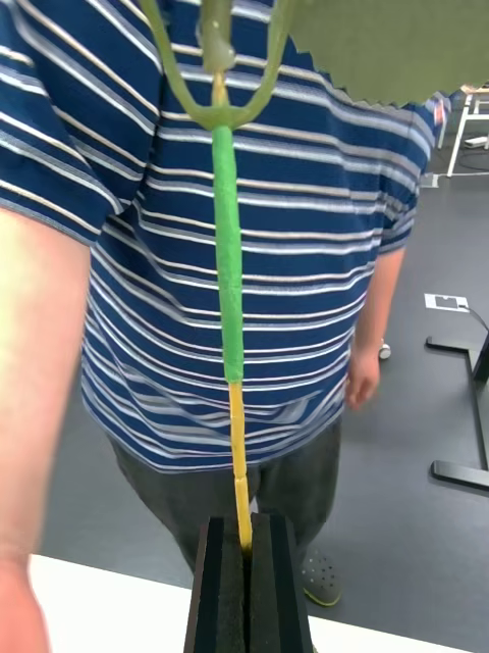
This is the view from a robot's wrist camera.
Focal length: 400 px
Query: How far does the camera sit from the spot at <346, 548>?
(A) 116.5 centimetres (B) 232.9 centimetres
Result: (A) 116.5 centimetres
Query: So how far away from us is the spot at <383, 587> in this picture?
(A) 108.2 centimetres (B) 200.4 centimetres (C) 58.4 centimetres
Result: (A) 108.2 centimetres
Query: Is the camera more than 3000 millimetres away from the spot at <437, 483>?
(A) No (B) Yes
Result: (A) No
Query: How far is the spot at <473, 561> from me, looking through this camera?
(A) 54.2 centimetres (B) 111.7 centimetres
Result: (B) 111.7 centimetres
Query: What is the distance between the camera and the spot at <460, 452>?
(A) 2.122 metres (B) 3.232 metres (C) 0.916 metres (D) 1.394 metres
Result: (D) 1.394 metres
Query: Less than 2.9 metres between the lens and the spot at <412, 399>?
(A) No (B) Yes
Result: (B) Yes
